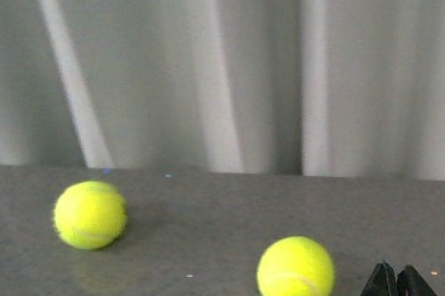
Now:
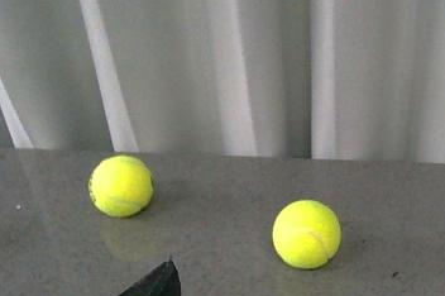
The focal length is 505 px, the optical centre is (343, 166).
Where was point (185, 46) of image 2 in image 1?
[162, 53]
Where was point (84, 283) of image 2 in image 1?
out of view
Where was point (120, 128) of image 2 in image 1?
[93, 142]
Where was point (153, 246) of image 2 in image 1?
[125, 284]
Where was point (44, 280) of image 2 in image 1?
out of view
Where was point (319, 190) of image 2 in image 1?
[310, 214]
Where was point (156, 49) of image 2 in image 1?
[129, 58]
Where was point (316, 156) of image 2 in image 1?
[308, 172]
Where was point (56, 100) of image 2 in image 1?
[21, 112]
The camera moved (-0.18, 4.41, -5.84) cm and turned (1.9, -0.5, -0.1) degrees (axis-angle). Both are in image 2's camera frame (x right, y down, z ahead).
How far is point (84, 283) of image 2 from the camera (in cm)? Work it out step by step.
Same point in image 1: out of view, so can't triangulate
Estimated depth ≈ 48.8 cm
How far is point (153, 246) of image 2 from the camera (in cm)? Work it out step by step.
Same point in image 1: (125, 284)
Lens distortion: small
With the camera's turn undone = (125, 284) rotated by (-1.9, 0.5, 0.1) degrees = (128, 301)
Disparity in y = 301 - 246 = 55 px
Pixels from centre = 301 - 166 = 135 px
Depth = (focal length * move down - pixels from centre * move ahead) / disparity = (505 * 4.41 - 135 * (-5.84)) / 55 = (2227.05 - (-788.4)) / 55 = 3015.45 / 55 = 54.8 cm
